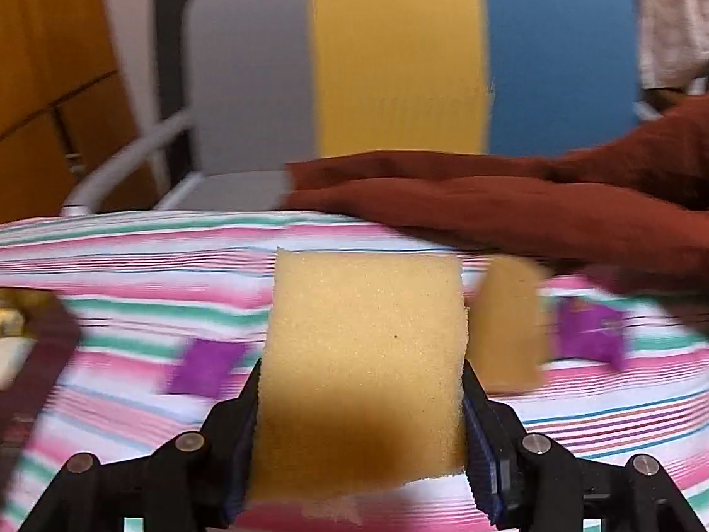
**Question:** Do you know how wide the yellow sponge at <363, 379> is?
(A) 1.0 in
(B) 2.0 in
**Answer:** (B)

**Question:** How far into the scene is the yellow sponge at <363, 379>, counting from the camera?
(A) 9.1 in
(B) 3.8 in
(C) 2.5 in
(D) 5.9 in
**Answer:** (B)

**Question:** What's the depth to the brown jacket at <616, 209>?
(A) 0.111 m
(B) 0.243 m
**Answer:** (B)

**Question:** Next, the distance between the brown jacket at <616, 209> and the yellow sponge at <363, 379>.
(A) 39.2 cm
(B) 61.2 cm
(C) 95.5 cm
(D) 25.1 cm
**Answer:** (D)

